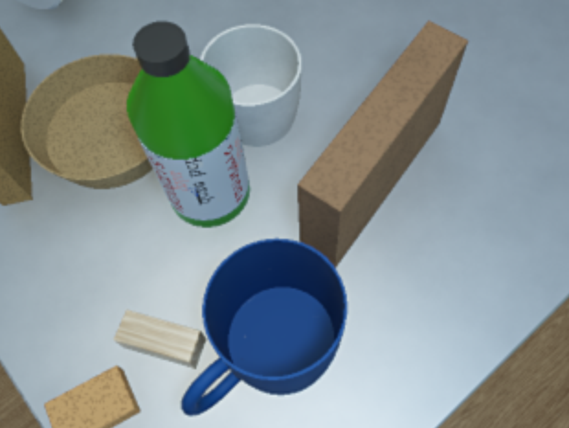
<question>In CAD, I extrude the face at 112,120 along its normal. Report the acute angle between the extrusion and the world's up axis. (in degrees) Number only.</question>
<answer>0</answer>
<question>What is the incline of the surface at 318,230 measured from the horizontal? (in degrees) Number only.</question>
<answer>90</answer>
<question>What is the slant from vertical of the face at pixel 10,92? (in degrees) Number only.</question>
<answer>0</answer>
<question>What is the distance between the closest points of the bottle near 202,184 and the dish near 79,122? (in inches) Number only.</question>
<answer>0.4</answer>
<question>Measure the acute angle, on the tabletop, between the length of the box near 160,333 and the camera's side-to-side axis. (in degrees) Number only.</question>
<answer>17</answer>
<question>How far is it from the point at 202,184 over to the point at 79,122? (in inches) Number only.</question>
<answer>6.8</answer>
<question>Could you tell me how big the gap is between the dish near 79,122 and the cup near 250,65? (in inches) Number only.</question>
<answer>1.1</answer>
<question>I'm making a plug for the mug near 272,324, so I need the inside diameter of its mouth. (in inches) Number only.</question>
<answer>3.3</answer>
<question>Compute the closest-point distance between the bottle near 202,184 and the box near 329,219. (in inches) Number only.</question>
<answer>2.3</answer>
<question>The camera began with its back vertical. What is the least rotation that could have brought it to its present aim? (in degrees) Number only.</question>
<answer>65</answer>
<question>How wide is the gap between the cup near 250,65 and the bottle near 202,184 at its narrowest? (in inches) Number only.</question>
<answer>0.4</answer>
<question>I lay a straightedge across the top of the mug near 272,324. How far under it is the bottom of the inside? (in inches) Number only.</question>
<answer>3.3</answer>
